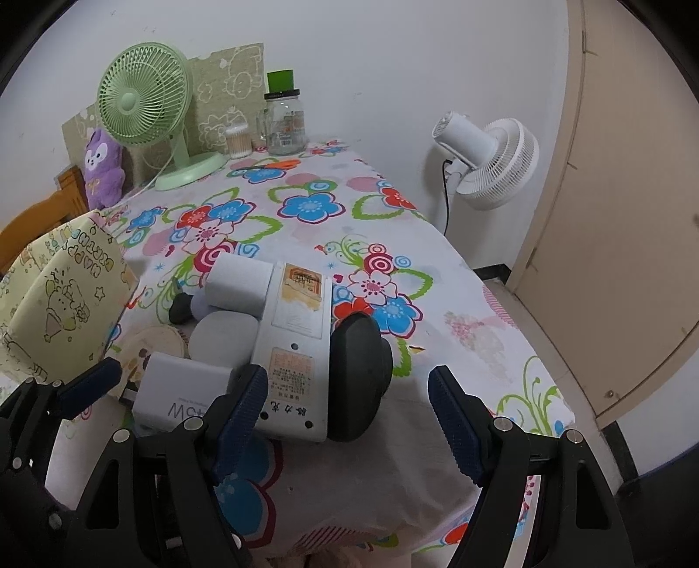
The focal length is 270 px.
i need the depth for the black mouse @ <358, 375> approx. 13.8 centimeters
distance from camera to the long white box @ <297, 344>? approx. 15.0 centimeters
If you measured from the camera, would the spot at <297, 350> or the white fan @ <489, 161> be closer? the spot at <297, 350>
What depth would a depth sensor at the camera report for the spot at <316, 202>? approx. 32.3 centimeters
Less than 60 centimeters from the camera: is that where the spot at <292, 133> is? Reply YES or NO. YES
